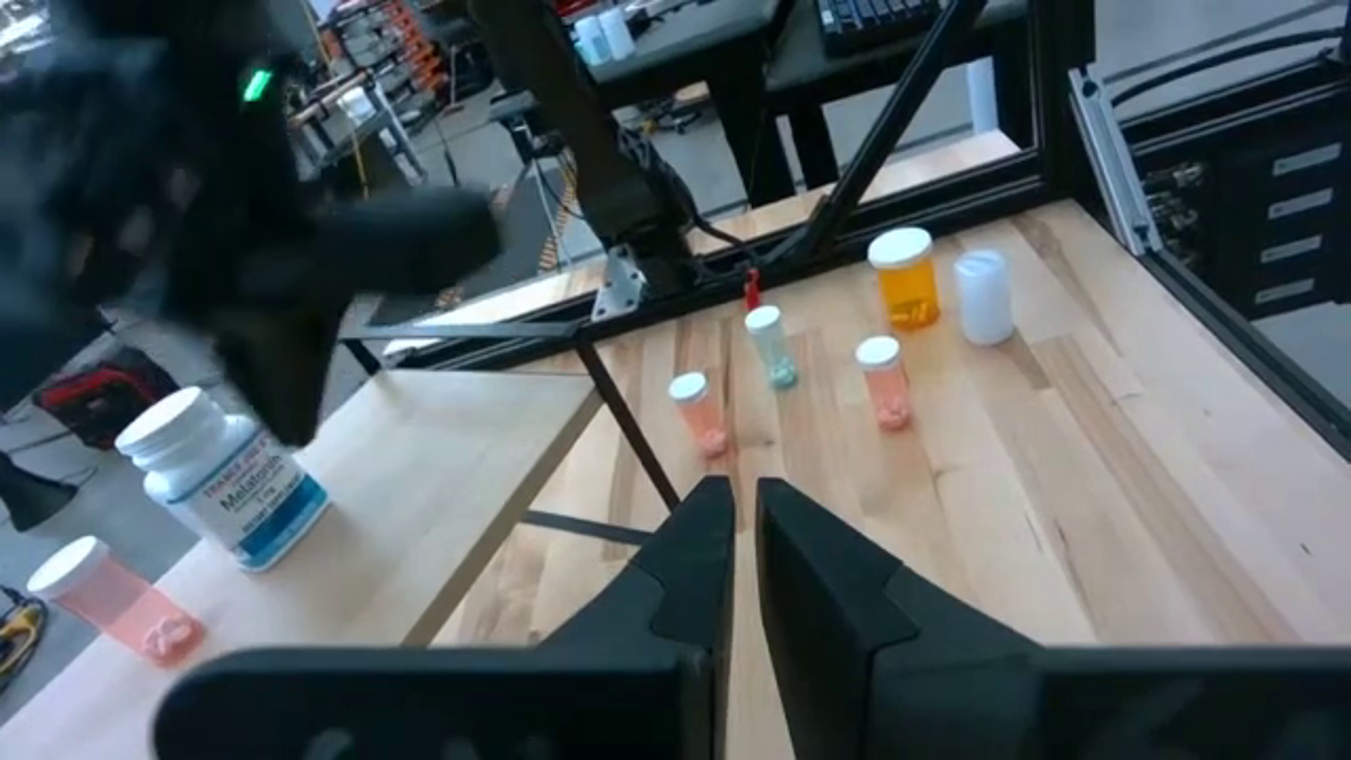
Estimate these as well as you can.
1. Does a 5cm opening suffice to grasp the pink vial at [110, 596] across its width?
yes
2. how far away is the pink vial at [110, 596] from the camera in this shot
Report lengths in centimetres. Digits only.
28.4
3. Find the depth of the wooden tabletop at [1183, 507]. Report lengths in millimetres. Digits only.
332
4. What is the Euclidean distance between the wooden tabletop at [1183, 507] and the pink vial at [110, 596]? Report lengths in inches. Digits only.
19.2
